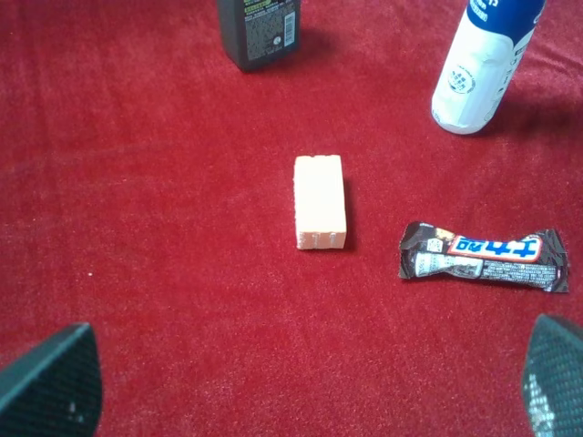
how big is the small peach block lengthwise
70mm
The small peach block — how wide is it in reality?
35mm
Work out how far the dark candy bar is from the camera's viewpoint.
375mm
